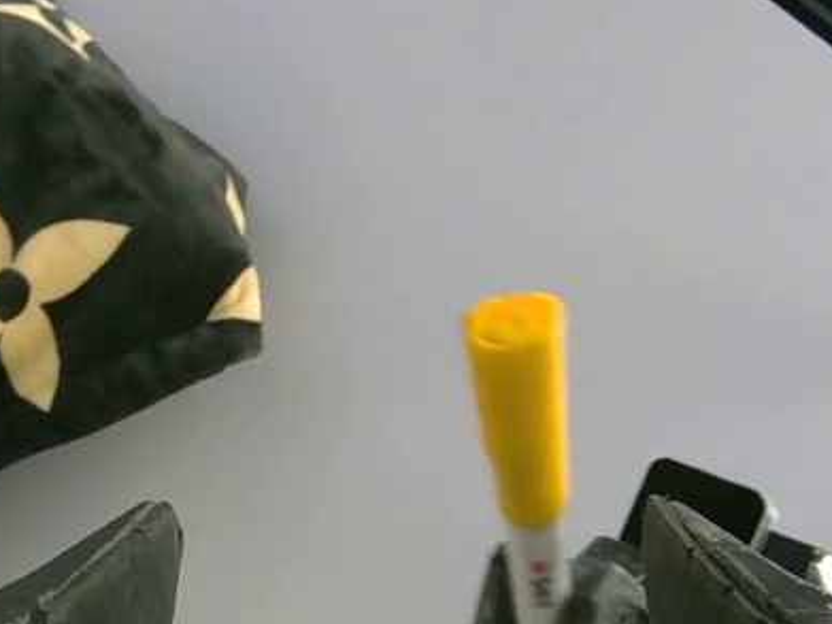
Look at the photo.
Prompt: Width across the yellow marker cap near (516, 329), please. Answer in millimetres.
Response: 12 millimetres

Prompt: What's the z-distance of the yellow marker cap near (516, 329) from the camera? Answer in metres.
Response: 0.117 metres

